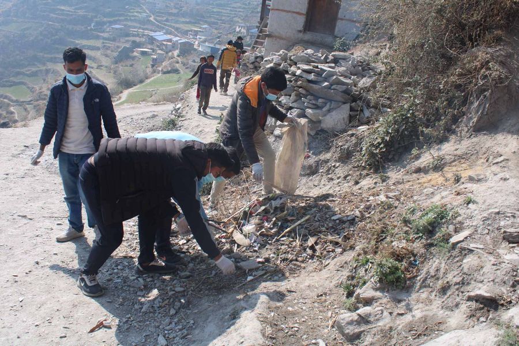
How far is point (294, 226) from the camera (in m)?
3.830
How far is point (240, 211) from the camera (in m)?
4.227
